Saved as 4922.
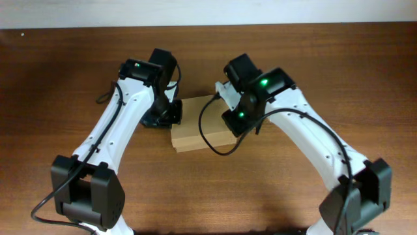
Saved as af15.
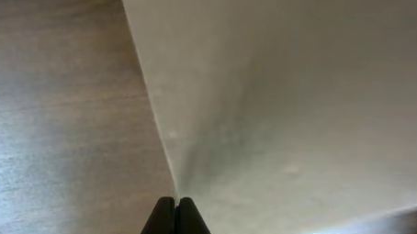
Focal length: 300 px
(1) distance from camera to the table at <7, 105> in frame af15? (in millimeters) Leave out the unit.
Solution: 199
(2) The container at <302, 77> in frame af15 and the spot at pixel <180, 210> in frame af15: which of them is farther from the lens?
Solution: container at <302, 77> in frame af15
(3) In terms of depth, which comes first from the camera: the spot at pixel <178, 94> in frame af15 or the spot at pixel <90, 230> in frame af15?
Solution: spot at pixel <178, 94> in frame af15
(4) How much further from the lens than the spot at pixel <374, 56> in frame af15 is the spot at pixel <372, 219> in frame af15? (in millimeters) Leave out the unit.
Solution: 107
